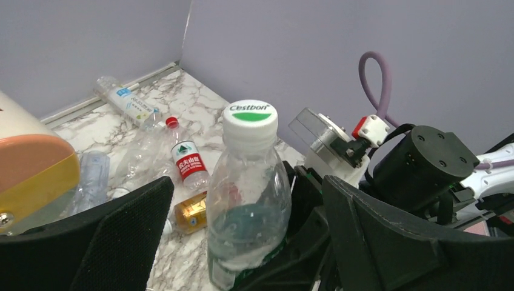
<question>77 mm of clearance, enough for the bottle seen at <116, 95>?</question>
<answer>yes</answer>
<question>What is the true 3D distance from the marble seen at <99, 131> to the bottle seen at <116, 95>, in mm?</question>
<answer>Estimated: 100 mm.</answer>
